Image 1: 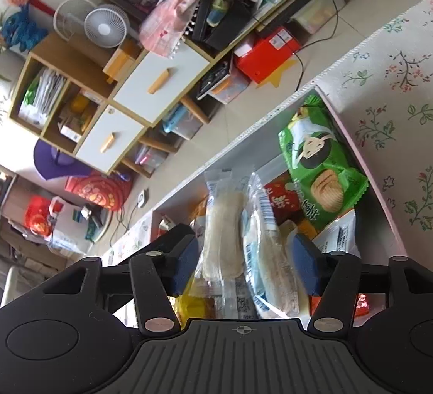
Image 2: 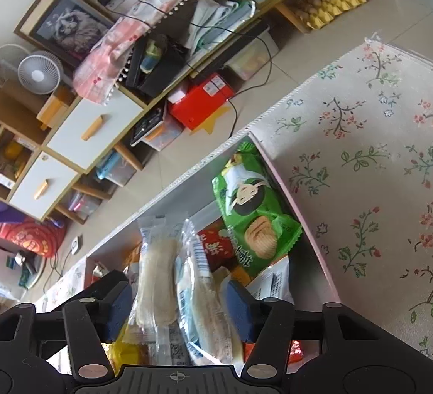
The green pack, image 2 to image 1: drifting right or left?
Right.
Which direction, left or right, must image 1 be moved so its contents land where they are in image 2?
Left.
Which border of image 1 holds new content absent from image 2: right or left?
Left.
